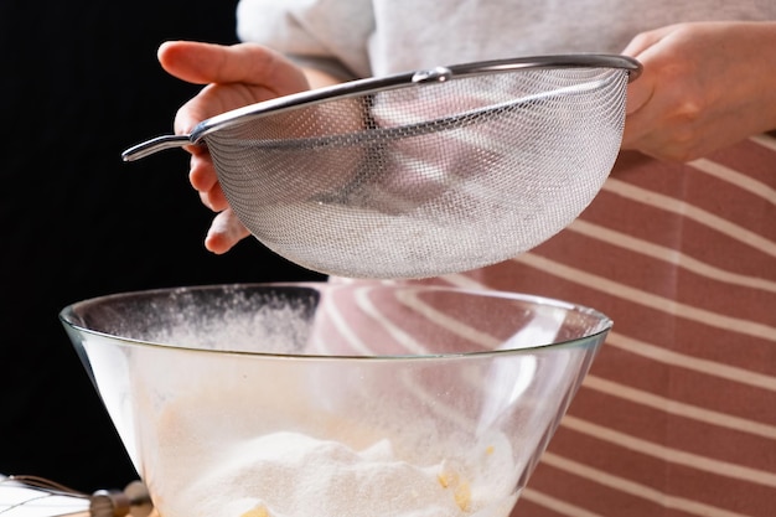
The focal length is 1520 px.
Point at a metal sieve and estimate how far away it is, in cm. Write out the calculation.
Location: (420, 163)
Edges: (127, 159), (621, 133)
Span in the image = √((621 − 127)² + (159 − 133)²) = 495 px
Real span ≈ 22.9 cm
Depth = focal length × real span / span in the image = 1520 × 22.9 / 495 = 70.3 cm
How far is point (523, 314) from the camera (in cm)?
79.0
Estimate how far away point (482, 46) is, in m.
0.910
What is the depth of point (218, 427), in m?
0.659
